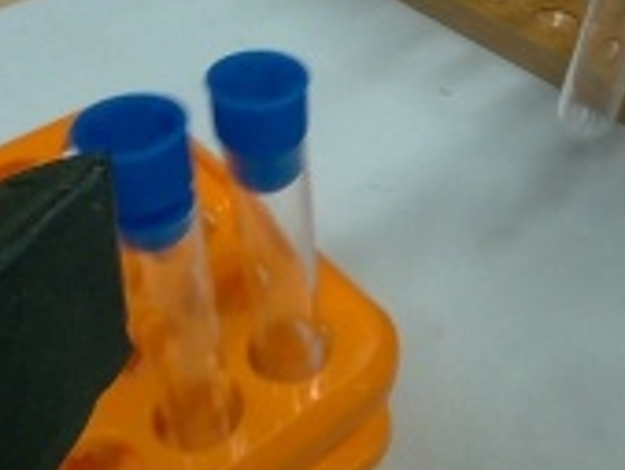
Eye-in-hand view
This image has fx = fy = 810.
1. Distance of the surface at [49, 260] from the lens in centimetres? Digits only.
7.8
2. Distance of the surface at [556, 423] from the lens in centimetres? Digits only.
20.8
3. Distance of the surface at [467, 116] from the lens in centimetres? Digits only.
29.5
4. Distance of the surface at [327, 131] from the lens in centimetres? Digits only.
29.4
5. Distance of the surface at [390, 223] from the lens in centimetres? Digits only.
26.1
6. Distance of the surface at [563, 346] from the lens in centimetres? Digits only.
22.3
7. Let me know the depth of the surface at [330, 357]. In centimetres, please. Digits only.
17.0
